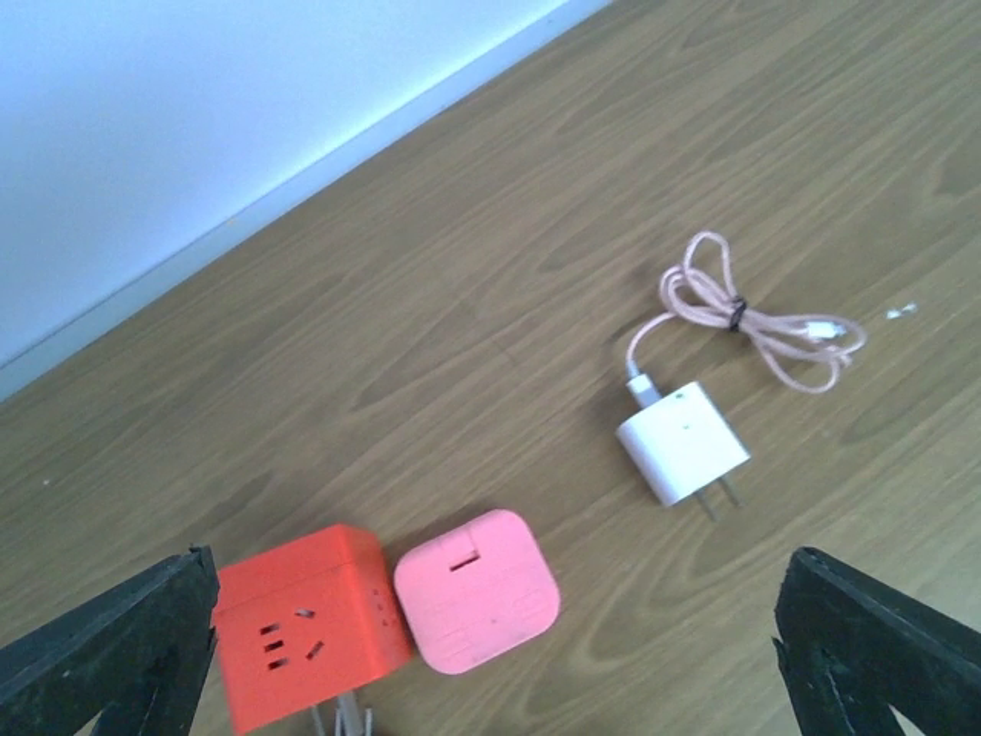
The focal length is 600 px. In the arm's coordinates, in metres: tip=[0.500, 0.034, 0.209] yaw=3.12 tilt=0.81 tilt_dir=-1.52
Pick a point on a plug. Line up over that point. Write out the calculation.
Plug: at (682, 445)
Where the gripper would land: (527, 597)
Error right in the picture ≈ 0.072 m
Error up in the picture ≈ 0.063 m
Picture right, in the arm's axes = (cos(yaw), sin(yaw)) = (cos(3.12), sin(3.12)) = (-1.000, 0.022)
Picture up, in the arm's axes = (-sin(yaw), cos(yaw)) = (-0.022, -1.000)
Move = error right · picture right + error up · picture up = 0.072 · (-1.000, 0.022) + 0.063 · (-0.022, -1.000) = (-0.073, -0.061) m
Target = tip + move = (0.500, 0.034) + (-0.073, -0.061) = (0.427, -0.027) m
Distance to move = √((-0.073)² + (-0.061)²) = 0.095 m
Already lined up (within 0.02 m)? 0.095 ≥ 0.02, so no
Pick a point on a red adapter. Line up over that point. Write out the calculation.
Red adapter: at (308, 621)
Where the gripper would land: (527, 597)
Error right in the picture ≈ -0.079 m
Error up in the picture ≈ -0.008 m
Picture right, in the arm's axes = (cos(yaw), sin(yaw)) = (cos(3.12), sin(3.12)) = (-1.000, 0.022)
Picture up, in the arm's axes = (-sin(yaw), cos(yaw)) = (-0.022, -1.000)
Move = error right · picture right + error up · picture up = -0.079 · (-1.000, 0.022) + (-0.008) · (-0.022, -1.000) = (0.079, 0.006) m
Target = tip + move = (0.500, 0.034) + (0.079, 0.006) = (0.579, 0.040) m
Distance to move = √(0.079² + 0.006²) = 0.079 m
Already lined up (within 0.02 m)? 0.079 ≥ 0.02, so no
